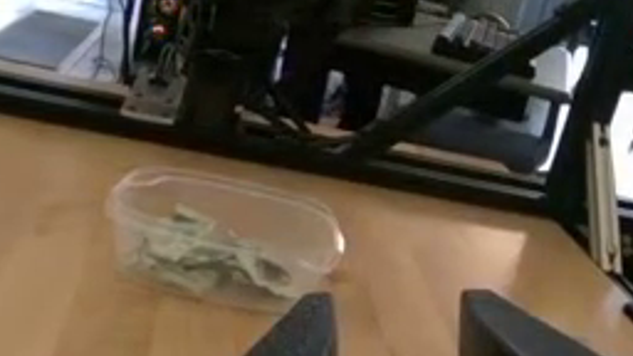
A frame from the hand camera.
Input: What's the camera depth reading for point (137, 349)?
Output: 0.420 meters
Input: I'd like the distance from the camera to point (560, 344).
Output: 0.086 meters
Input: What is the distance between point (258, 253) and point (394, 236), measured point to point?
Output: 0.195 meters
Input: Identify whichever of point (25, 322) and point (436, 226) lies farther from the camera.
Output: point (436, 226)
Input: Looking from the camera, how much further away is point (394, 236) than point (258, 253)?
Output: 0.168 meters
